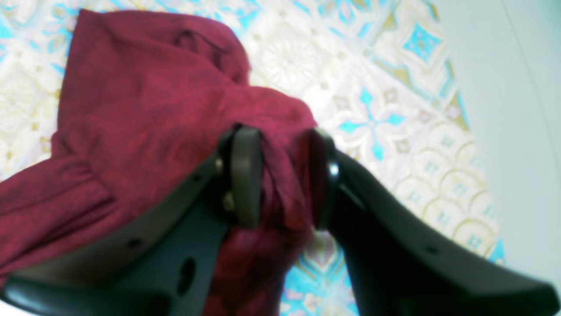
Tell me the distance between the camera and the spot at pixel column 541, row 49.
=> Looking through the camera, the spot at pixel column 541, row 49 is about 22.4 centimetres away.
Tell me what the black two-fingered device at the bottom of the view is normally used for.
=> Gripping and picking things up
Find the distance between the spot at pixel column 108, row 39 and the point seen at column 144, row 109.
=> The actual distance between the spot at pixel column 108, row 39 and the point seen at column 144, row 109 is close to 6.6 centimetres.
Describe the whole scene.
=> A crumpled dark red cloth lies on a pale surface decorated with floral, tile-like motifs in blue, beige and pink. Two blurry black gripper fingers reach in from the bottom, with their tips at the cloth. A plain pale area fills the upper right corner.
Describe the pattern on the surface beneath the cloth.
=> Ornate floral, tile-like motifs
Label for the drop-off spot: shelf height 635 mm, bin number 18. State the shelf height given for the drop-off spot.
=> The shelf height is 635 mm.
